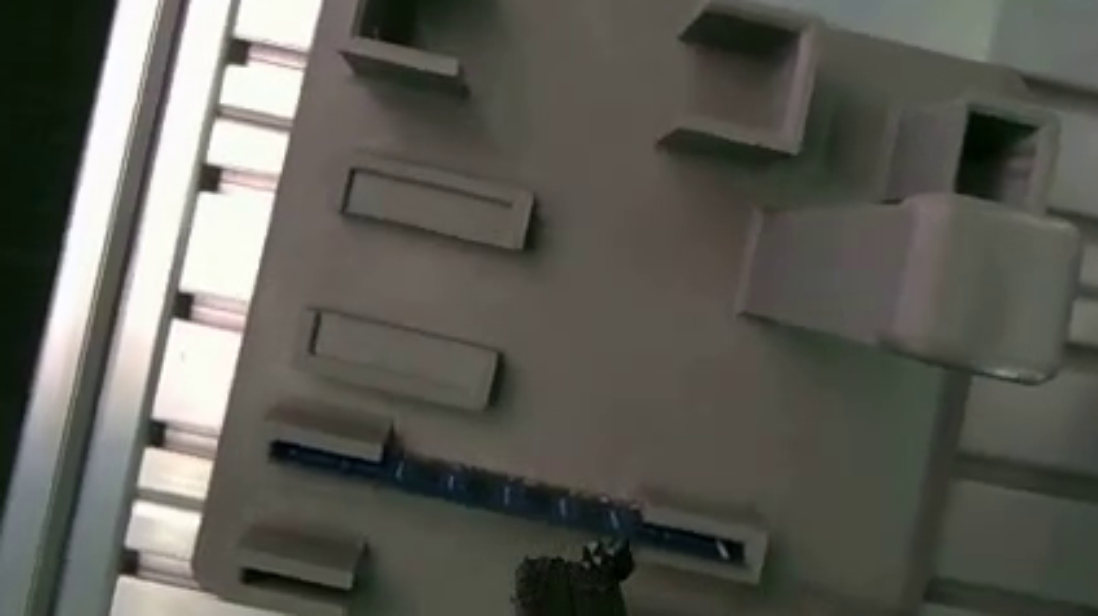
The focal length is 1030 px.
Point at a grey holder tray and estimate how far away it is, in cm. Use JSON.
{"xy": [653, 265], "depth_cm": 30.9}
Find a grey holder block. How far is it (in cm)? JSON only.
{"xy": [936, 278], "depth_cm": 17.2}
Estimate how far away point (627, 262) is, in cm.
30.9
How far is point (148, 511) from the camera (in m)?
0.31
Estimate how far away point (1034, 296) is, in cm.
17.1
